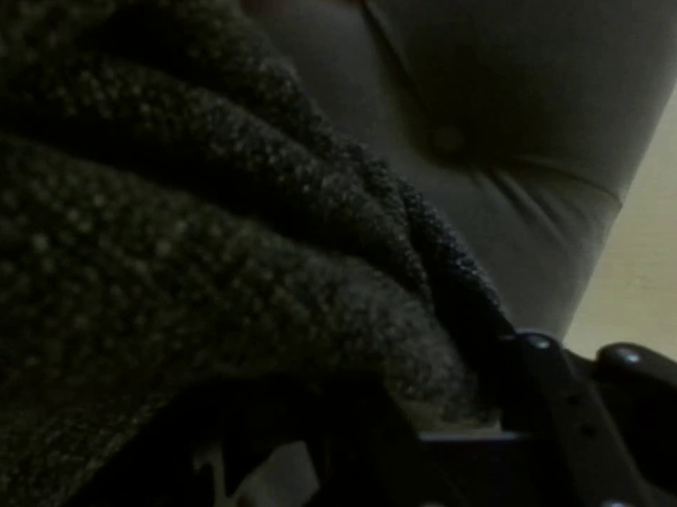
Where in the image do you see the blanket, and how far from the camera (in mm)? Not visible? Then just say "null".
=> (139,282), 79 mm
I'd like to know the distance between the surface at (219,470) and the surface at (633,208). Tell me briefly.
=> 1197 mm
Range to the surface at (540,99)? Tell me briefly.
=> The surface at (540,99) sits about 251 mm away.
